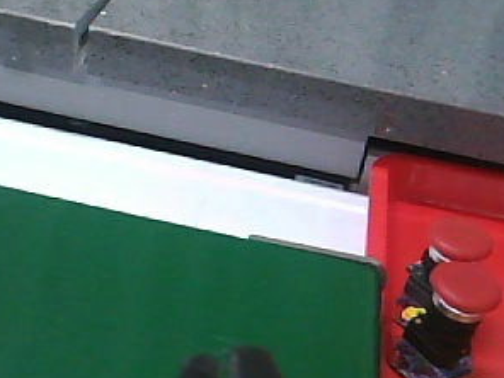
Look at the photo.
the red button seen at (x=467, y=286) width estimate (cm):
3.5
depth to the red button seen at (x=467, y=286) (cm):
44.6
